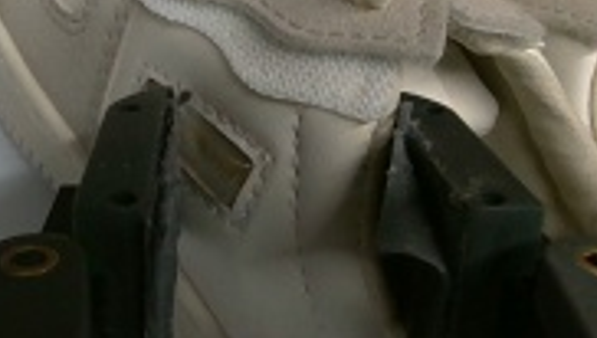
Prompt: Estimate how far from the lens the spot at pixel (113,221) is. (Unit: centimeters)
Response: 7cm

Prompt: Determine whether the spot at pixel (250,90) is located at a distance greater than 20cm from the camera. Reply YES or NO.
Response: NO

Prompt: what is distance of the spot at pixel (369,155) to the camera
(Unit: centimeters)
Response: 9cm

Prompt: Going by depth from the camera, is the spot at pixel (24,198) the nearer one relative to the spot at pixel (388,277)? Reply YES or NO.
Response: NO

Prompt: Is the spot at pixel (342,175) more than 4.6cm from where the picture was taken? Reply YES or NO.
Response: YES

Prompt: For this image, determine the depth of the spot at pixel (231,86). (Unit: centimeters)
Response: 9cm

Prompt: How distant is the spot at pixel (369,155) from the spot at pixel (24,198) in centimeters?
Response: 8cm

